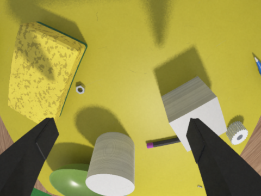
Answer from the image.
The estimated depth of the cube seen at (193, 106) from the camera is 13 centimetres.
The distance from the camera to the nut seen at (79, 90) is 17 centimetres.
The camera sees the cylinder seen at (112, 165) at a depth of 15 centimetres.
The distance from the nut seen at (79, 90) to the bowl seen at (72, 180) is 20 centimetres.
